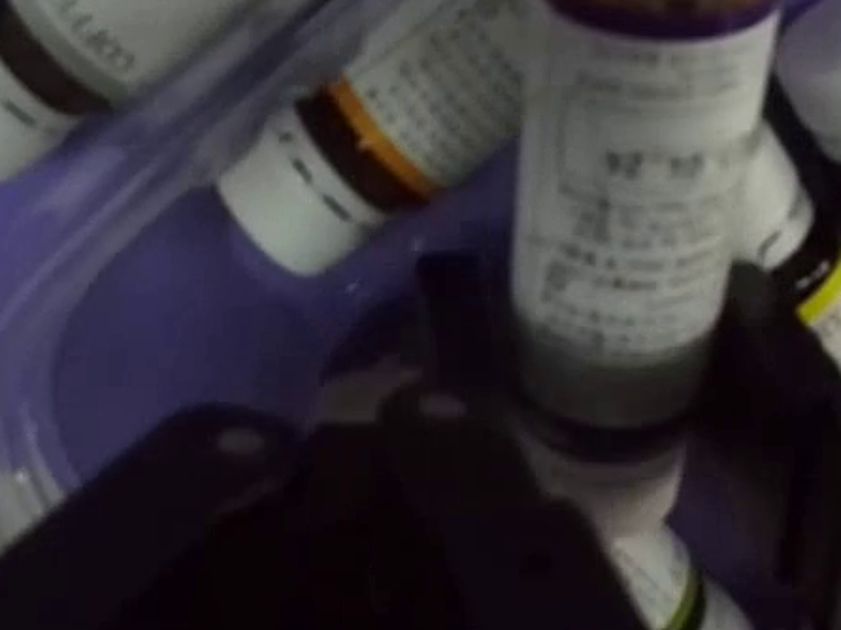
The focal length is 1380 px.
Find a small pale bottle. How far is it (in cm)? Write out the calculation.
Location: (649, 170)
Endpoints: (517, 198), (731, 217)
Size in the image = √((731 - 517)² + (217 - 198)²) = 215 px
True size ≈ 2.2 cm
Distance = focal length · true size / size in the image = 1380 · 2.2 / 215 = 14.1 cm
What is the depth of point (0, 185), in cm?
18.8
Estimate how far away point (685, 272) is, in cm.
14.3
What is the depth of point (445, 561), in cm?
9.7
